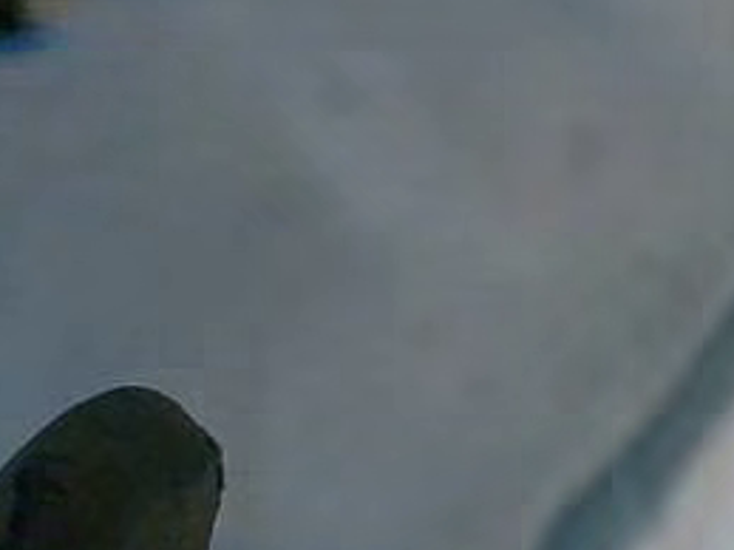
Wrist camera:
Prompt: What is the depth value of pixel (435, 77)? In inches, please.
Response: approx. 11 in

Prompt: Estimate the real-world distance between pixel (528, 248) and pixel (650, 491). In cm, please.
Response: approx. 9 cm

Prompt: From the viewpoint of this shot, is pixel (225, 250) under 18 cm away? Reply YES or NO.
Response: NO

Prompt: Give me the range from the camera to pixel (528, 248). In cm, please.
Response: approx. 28 cm

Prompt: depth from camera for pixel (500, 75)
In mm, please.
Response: approx. 285 mm

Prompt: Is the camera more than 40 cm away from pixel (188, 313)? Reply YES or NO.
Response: NO

